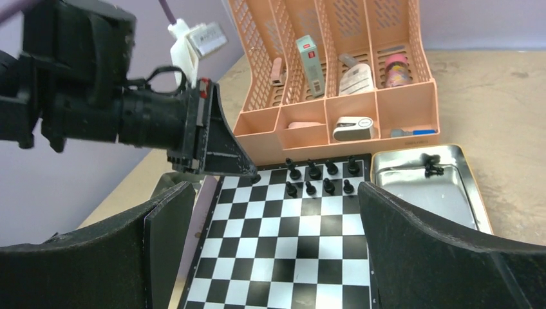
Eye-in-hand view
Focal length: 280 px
The point at <374, 103> appears at a camera distance of 444 mm.
The estimated depth of the point at <447, 239> from the camera is 74 mm.
From the lens, the point at <362, 99> is about 446 mm away.
The point at <269, 234> and the point at <231, 126> differ in depth, and the closer of them is the point at <269, 234>.
